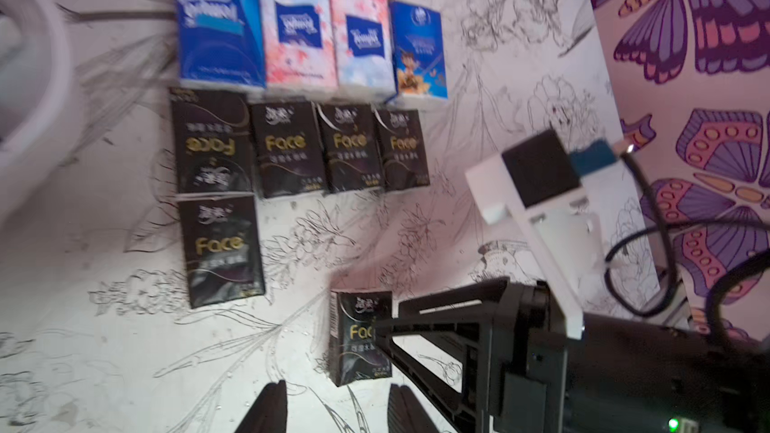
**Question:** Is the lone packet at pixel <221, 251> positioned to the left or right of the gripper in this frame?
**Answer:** left

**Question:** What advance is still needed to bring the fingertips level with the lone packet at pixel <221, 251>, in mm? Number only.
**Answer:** 101

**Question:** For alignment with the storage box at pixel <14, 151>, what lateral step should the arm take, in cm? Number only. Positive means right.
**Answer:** -13.1

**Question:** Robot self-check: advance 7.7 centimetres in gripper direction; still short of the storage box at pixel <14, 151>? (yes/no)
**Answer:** no

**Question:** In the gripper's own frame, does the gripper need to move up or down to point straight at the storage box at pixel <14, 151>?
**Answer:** up

